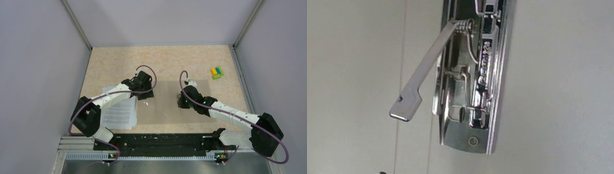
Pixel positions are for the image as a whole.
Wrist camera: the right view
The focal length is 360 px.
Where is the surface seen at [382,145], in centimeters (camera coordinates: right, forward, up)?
(-4.7, 21.2, -3.5)

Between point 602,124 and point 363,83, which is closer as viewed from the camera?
point 602,124

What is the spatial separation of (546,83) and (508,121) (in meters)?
0.027

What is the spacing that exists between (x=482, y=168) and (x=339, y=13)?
0.122 m

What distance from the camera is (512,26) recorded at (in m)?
0.196

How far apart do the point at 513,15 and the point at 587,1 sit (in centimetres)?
3.4

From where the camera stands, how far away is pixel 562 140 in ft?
0.637

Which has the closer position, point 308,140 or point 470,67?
point 470,67

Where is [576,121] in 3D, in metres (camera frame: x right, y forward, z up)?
(0.057, 0.193, -0.018)

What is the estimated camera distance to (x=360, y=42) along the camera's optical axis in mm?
210

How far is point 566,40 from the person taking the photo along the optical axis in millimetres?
191

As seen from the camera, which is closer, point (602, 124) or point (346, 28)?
point (602, 124)

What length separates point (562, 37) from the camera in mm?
191

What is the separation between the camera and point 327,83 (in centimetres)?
21.6

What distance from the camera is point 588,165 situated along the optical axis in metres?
0.193

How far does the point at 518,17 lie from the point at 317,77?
12.3 centimetres

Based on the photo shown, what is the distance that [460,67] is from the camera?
0.650 ft
